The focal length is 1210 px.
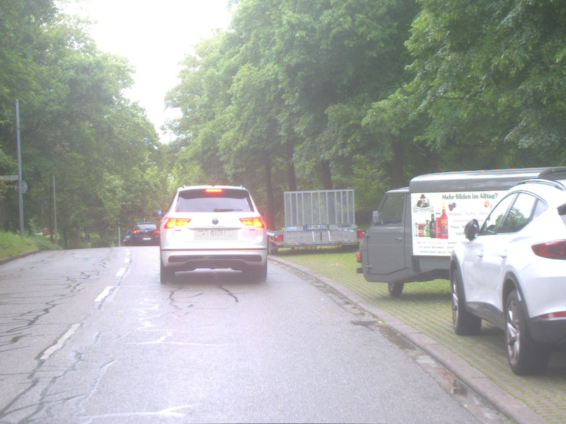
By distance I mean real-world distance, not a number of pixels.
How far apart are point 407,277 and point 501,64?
18.7 feet

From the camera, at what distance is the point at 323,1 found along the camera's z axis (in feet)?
136

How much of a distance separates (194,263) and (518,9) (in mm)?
6557

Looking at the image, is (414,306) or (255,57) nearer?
(414,306)

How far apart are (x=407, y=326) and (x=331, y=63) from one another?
33.9 meters

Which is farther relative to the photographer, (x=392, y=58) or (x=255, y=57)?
(x=255, y=57)

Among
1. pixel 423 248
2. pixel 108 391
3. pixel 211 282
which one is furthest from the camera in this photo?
pixel 211 282

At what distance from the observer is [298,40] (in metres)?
41.8

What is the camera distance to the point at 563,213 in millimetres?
9247

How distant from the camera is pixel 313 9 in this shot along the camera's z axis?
41.7 meters

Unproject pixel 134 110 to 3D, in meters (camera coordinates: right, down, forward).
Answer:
(-9.05, -6.17, 73.84)

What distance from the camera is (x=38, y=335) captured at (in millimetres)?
13166

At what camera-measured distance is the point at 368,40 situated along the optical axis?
4055 cm

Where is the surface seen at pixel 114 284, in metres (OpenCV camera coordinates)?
(-2.86, 1.22, 20.57)

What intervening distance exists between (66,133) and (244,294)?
171 feet

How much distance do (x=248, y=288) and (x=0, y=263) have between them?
43.6 ft

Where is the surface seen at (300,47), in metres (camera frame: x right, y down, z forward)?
(0.59, -5.66, 41.94)

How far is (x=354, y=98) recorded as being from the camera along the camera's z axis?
42516 millimetres

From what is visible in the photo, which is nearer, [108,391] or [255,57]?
[108,391]

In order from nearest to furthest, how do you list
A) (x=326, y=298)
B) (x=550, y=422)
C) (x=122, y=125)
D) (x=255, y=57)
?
(x=550, y=422) → (x=326, y=298) → (x=255, y=57) → (x=122, y=125)

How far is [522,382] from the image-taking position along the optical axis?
361 inches

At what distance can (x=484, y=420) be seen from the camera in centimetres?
804

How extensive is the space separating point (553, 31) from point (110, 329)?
873cm
